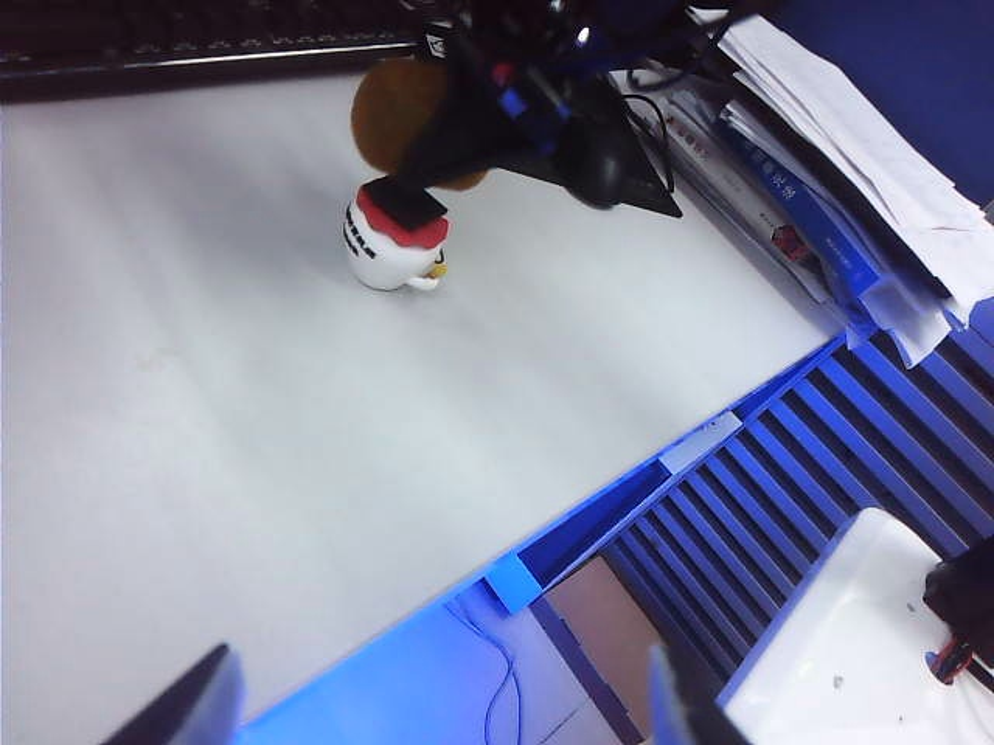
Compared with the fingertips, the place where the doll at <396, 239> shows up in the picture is higher.
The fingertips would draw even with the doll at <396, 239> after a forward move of 11.3in.
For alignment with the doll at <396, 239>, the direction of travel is left.
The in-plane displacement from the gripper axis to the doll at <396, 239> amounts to 2.1in left and 1.4in down.
